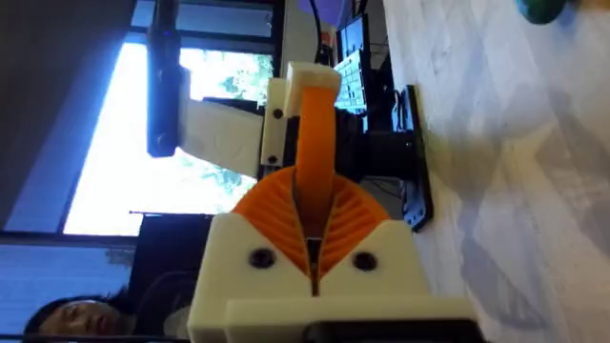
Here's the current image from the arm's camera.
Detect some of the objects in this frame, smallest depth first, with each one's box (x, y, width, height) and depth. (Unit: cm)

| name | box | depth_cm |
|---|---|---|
| computer monitor | [336, 13, 35, 51] | 86.0 |
| computer monitor | [334, 50, 33, 64] | 87.9 |
| window | [64, 43, 208, 192] | 249.1 |
| window | [132, 0, 141, 37] | 319.9 |

